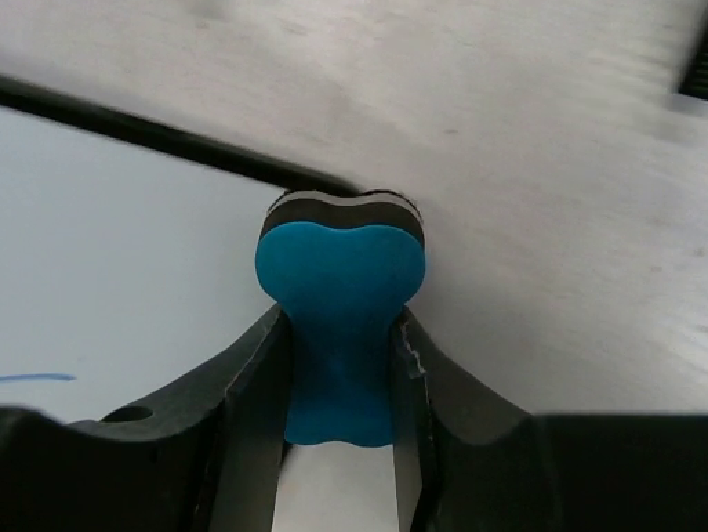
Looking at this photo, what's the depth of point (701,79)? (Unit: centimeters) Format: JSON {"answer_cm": 10.5}
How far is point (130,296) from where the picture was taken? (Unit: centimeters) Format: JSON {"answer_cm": 22.7}
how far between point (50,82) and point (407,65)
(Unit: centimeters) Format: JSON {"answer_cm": 16.0}
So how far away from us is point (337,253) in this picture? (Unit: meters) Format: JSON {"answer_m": 0.119}
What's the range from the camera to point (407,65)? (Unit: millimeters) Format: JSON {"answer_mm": 155}
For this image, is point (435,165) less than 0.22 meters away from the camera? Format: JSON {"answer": true}
